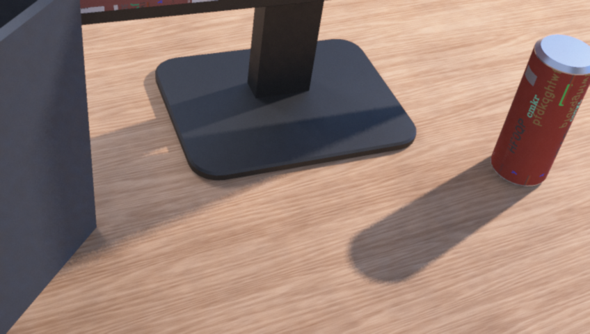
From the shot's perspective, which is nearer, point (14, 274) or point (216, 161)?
point (14, 274)

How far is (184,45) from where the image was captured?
0.820 meters

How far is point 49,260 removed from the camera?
0.574 metres

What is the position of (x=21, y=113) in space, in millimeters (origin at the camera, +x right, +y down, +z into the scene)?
(-162, -32, 473)

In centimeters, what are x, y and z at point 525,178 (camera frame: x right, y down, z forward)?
(20.6, 1.0, 71.4)

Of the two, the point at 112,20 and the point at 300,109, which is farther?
the point at 300,109

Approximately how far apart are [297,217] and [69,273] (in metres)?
0.187

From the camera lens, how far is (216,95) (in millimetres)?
752

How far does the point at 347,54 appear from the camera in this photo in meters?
0.826

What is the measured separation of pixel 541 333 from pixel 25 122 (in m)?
0.402

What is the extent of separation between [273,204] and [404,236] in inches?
4.43

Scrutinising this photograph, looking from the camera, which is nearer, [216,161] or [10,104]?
[10,104]

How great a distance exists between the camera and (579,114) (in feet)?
2.676

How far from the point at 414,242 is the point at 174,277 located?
0.652 feet

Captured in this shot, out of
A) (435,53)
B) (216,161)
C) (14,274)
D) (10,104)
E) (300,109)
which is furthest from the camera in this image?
(435,53)

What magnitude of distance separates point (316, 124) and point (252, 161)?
0.081 metres

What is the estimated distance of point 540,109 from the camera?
2.177ft

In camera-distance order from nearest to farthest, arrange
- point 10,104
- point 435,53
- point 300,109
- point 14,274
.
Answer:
point 10,104
point 14,274
point 300,109
point 435,53

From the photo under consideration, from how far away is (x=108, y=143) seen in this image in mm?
701

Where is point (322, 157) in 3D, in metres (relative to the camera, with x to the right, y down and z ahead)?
(0.024, -0.008, 0.709)

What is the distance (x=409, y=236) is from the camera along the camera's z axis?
66.4 cm

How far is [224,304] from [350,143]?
0.682 feet

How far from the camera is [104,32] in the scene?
2.692 feet
